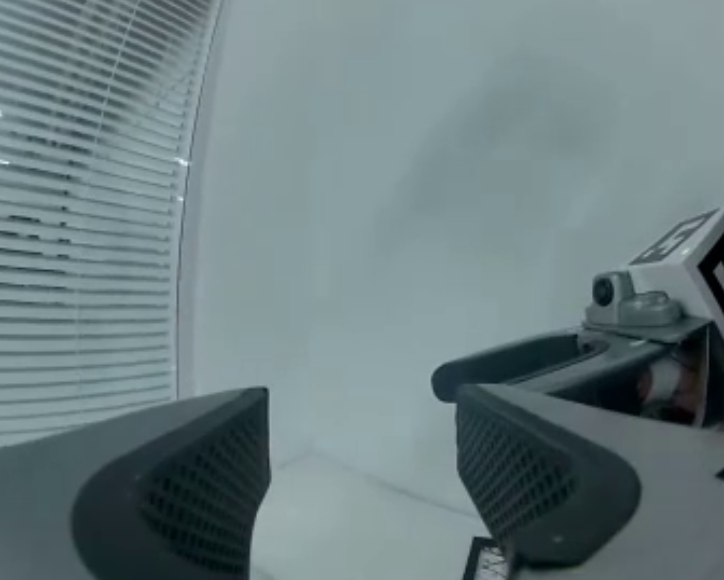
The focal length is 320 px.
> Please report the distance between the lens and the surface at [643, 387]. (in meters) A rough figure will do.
0.13
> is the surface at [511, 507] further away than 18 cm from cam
No
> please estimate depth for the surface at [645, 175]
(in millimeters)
352
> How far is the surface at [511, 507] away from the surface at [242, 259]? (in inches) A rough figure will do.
25
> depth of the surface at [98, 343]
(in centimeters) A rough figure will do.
45
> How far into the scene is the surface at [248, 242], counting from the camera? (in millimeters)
648
